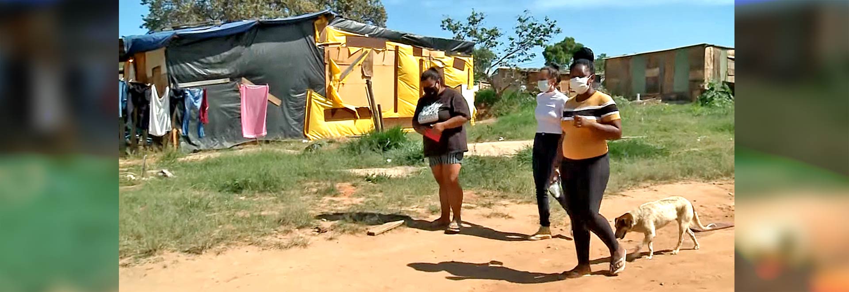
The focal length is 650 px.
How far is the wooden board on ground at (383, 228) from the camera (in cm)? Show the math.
Endpoints: (366, 234), (404, 221)
Actual span ≈ 36.7 cm
Apparent span = √((404 - 366)² + (234 - 221)²) = 40 px
Distance from the camera = focal length × actual span / apparent span = 650 × 36.7 / 40 = 596.4 cm
